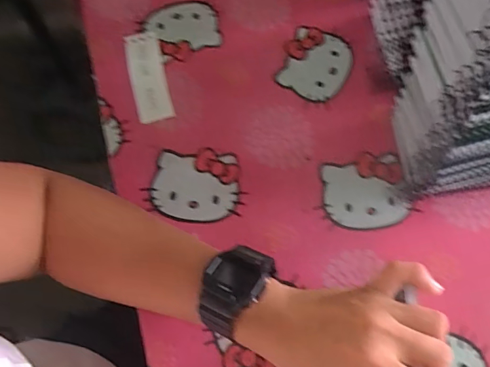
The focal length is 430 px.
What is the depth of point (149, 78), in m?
0.430
